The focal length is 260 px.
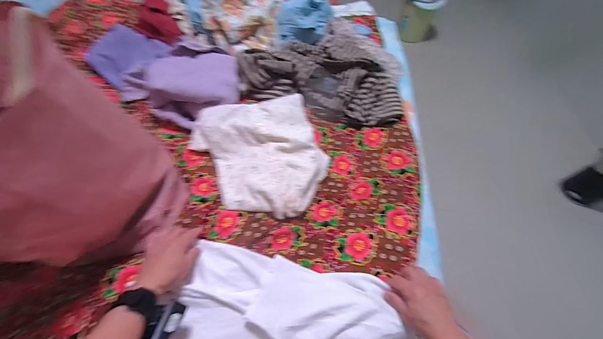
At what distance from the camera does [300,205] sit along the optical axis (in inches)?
22.32

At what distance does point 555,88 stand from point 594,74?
0.659 feet

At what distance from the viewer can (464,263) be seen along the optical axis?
1.646 metres

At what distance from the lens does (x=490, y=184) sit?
4.883 feet

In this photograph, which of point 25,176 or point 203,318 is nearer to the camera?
point 25,176

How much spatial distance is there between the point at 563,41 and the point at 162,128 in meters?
1.613

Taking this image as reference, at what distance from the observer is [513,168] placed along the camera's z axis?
1361 millimetres

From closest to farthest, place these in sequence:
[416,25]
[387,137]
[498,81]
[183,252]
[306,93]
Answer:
[183,252] < [387,137] < [306,93] < [498,81] < [416,25]

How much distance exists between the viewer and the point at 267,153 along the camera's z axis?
0.588 metres

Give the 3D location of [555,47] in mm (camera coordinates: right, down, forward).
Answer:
(1129, -541, 1131)

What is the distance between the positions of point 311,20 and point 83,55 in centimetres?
67.1

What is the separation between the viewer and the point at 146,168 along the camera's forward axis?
490 mm

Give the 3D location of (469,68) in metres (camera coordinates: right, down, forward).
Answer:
(1.067, -0.643, 1.621)

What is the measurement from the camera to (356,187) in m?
0.620

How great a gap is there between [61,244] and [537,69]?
1.823 metres

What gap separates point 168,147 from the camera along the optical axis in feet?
2.016

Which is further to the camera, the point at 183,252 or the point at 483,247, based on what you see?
the point at 483,247

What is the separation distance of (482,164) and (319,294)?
5.059 feet

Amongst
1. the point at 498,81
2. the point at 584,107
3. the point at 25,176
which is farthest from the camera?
the point at 498,81

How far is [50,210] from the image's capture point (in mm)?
364

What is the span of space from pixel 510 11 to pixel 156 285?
1992 mm

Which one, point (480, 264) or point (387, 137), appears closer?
point (387, 137)

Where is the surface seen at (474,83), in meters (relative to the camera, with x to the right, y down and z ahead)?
(1.085, -0.539, 1.603)
